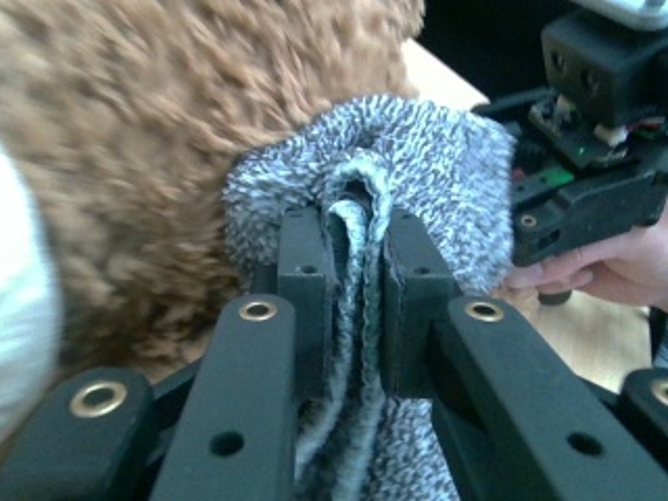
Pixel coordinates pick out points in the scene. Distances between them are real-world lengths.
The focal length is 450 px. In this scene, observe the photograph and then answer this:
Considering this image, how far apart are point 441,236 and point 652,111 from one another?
0.103m

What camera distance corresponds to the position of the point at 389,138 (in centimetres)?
11.4

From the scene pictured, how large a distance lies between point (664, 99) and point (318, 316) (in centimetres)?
14.5

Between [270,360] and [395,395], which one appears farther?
[395,395]

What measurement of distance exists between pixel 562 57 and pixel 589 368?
0.174 metres

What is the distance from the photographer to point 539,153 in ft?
0.621

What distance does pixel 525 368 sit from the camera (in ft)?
0.204

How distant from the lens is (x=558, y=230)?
0.551 feet

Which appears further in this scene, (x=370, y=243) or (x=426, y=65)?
(x=426, y=65)

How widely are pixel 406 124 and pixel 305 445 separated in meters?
0.080

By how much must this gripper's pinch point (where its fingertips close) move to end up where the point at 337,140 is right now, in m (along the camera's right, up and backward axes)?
(0.000, 0.024, -0.009)

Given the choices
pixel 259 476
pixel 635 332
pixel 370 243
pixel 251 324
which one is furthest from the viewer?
pixel 635 332

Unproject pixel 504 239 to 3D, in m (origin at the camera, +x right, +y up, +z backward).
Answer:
(0.047, 0.003, -0.128)

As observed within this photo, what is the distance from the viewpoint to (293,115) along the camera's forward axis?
13.1 cm

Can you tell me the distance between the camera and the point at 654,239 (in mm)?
197

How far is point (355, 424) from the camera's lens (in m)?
0.096

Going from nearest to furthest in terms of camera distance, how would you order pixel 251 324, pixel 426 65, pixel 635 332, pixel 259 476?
pixel 259 476
pixel 251 324
pixel 635 332
pixel 426 65

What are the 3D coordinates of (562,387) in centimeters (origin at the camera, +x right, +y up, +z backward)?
(2.9, -1.8, -5.9)

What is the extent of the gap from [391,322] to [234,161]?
0.063 meters

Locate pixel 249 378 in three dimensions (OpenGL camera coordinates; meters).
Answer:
(-0.011, -0.017, -0.060)

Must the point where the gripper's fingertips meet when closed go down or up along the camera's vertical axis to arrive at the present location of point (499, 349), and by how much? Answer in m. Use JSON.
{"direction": "down", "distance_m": 0.019}

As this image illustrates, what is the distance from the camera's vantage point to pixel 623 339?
0.950ft

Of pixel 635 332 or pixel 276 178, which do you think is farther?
pixel 635 332

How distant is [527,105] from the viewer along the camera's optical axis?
8.00 inches

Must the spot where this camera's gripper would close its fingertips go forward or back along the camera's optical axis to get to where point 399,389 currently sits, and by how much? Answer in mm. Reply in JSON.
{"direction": "back", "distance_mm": 20}

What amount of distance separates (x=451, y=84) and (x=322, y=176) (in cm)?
35.7

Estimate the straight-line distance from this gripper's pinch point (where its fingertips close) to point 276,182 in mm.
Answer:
19
